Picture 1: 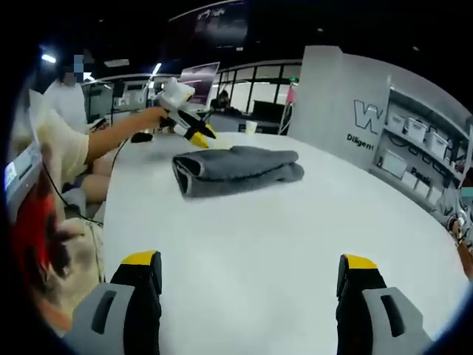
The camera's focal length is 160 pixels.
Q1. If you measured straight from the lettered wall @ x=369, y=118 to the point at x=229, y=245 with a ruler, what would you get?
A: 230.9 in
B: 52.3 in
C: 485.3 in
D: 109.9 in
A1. D

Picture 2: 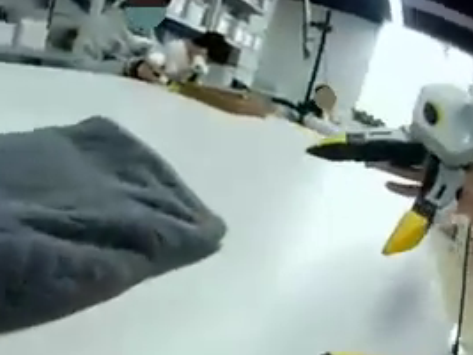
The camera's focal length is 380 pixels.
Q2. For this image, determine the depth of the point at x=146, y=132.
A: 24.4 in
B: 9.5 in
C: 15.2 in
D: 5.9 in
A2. A

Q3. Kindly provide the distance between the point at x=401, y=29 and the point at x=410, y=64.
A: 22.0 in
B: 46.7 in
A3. A

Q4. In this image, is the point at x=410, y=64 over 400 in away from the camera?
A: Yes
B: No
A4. B

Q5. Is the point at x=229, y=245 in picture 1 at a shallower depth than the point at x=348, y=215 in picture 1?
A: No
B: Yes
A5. B

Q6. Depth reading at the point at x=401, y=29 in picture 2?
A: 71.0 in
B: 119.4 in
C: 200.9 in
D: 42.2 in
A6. C

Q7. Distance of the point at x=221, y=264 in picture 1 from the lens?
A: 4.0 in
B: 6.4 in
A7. B

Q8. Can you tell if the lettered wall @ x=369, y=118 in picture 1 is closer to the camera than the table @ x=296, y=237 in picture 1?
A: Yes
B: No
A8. B

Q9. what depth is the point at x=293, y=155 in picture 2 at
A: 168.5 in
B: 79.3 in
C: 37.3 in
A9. C

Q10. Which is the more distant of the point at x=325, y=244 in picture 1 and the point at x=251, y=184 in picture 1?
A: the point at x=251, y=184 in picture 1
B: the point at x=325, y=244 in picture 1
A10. A

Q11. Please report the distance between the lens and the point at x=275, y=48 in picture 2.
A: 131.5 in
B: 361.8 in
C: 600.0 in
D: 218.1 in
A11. D

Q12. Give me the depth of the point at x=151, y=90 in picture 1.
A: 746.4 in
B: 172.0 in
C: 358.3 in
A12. B

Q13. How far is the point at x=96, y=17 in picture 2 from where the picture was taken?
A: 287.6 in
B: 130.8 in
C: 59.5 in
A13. C

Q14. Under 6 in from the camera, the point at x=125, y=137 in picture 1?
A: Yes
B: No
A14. B

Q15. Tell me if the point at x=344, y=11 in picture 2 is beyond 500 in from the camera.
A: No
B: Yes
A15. A

